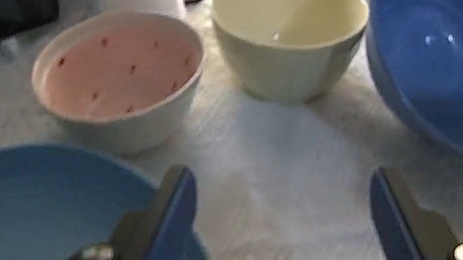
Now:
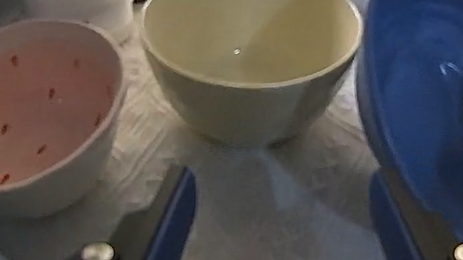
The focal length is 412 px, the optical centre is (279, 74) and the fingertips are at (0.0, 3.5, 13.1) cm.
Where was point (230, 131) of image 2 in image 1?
[276, 89]
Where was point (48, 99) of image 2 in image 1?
[130, 73]
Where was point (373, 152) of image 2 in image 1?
[382, 103]
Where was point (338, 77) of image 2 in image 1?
[353, 45]
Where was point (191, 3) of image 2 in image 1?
[241, 0]
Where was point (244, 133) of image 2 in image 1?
[286, 90]
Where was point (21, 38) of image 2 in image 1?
[110, 24]
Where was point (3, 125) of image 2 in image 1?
[94, 93]
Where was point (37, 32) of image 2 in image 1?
[123, 20]
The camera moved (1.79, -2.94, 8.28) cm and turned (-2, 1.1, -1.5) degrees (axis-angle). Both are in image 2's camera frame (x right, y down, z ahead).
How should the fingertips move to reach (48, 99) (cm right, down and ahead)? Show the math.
Same point in image 1: (130, 73)
Lens distortion: too large to triangulate
Estimated depth ≈ 21.9 cm
Right of the camera ≈ -13.9 cm
Down from the camera ≈ 1.5 cm
From the fingertips = (right, down, depth) − fingertips = (-13.9, 1.5, 21.9) − (0.0, 3.5, 13.1) = (-13.9, -2.0, 8.8) cm
Would the fingertips close on that exact spot? no
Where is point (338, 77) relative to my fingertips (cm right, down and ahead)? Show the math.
Same point in image 1: (353, 45)
Lens distortion: small
Corrected for the turn = (353, 45) rotated by (2, -1.1, 1.5) degrees = (346, 32)
Parallax in y = 32 − 77 = -45 px
Pixels from centre = 32 − 74 = -42 px
Depth = (focal length × move down − pixels from centre × move ahead) ÷ parallax = (412 × (-2.94) − (-42) × 8.28) ÷ (-45) = (-1211.28 − (-347.76)) ÷ (-45) = -863.52 ÷ (-45) = 19.2 cm
Right of the camera = (x − centre x) × depth ÷ focal length = (338 − 279) × 19.2 ÷ 412 = 2.7 cm
Down from the camera = (y − centre y) × depth ÷ focal length = (77 − 74) × 19.2 ÷ 412 = 0.1 cm
From the fingertips = (right, down, depth) − fingertips = (2.7, 0.1, 19.2) − (0.0, 3.5, 13.1) = (2.7, -3.4, 6.1) cm
Would the fingertips close on that exact spot? no
